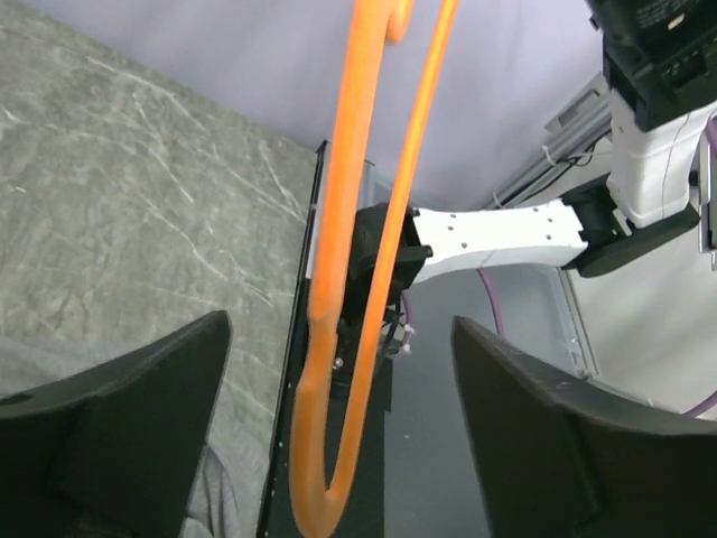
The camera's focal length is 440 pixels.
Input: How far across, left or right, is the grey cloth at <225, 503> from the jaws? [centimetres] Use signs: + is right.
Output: -9.3
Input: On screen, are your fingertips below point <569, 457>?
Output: no
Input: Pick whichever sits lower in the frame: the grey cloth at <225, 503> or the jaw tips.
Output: the grey cloth at <225, 503>
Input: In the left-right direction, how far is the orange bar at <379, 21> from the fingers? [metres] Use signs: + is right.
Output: +0.010
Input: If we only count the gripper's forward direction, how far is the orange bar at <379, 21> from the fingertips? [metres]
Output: 0.010
